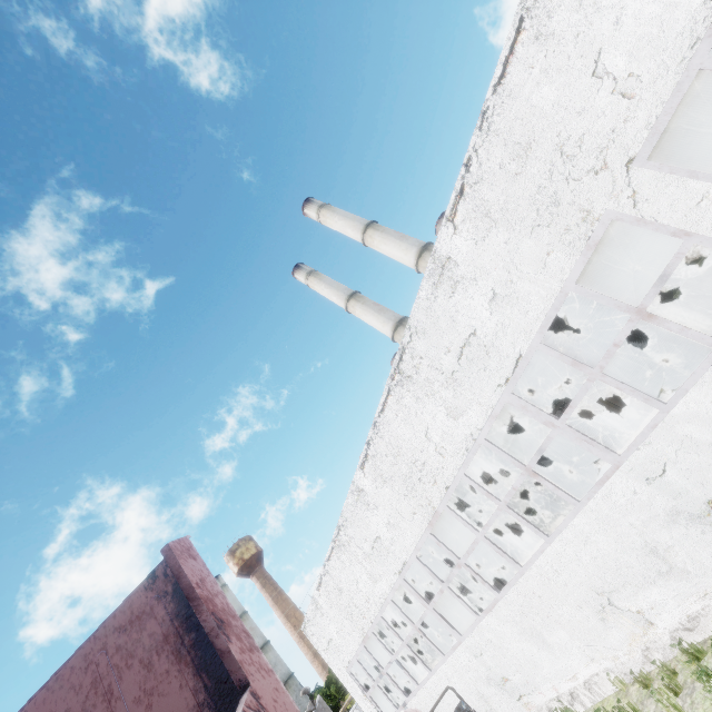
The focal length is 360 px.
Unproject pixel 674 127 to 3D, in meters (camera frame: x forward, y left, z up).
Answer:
(17.69, -15.84, 11.36)

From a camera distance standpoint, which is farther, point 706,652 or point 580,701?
point 580,701

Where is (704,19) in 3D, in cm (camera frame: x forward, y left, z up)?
(480, -470, 454)

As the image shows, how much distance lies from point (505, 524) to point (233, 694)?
56.0 feet

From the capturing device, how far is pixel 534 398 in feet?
83.7

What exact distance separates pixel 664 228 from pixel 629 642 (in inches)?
332

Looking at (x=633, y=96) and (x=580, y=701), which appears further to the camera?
(x=580, y=701)

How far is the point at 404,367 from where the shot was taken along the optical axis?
955cm

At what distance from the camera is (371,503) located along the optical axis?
39.0 feet

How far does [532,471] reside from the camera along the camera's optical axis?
8.04m

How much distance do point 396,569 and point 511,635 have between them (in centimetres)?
369

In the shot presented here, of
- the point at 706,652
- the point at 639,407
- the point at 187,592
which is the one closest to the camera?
the point at 187,592

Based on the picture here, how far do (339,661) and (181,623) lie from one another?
18237 mm

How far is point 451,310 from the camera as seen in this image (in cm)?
826

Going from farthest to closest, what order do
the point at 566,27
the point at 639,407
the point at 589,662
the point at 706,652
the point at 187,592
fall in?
the point at 639,407 > the point at 589,662 > the point at 706,652 > the point at 566,27 > the point at 187,592

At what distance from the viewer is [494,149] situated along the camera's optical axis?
6.82 m

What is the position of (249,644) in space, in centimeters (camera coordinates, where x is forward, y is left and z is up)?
(225, 67, -182)

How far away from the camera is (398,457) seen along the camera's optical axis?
1053 cm

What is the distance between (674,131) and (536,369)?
14.5 meters

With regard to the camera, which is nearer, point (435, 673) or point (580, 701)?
point (580, 701)

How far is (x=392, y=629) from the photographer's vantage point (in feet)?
42.8

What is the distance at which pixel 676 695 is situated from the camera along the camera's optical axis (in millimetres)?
6418

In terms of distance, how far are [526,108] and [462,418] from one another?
647 cm
